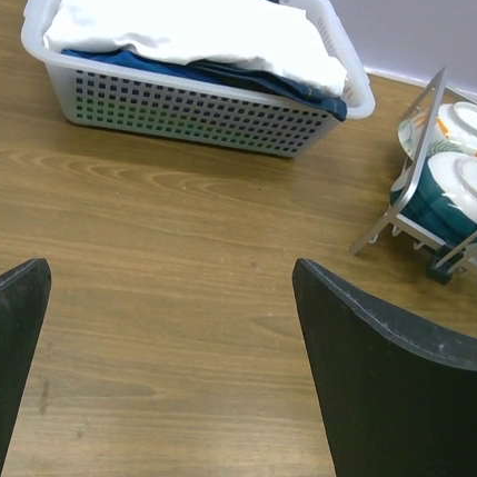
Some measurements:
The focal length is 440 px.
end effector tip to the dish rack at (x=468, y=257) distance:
0.35 m
